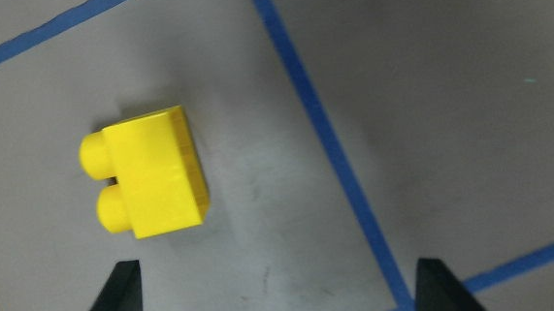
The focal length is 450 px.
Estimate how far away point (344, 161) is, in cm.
26.1
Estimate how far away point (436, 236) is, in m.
0.263
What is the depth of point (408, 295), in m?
0.268
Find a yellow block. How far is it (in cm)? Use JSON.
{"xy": [158, 196], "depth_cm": 23.7}
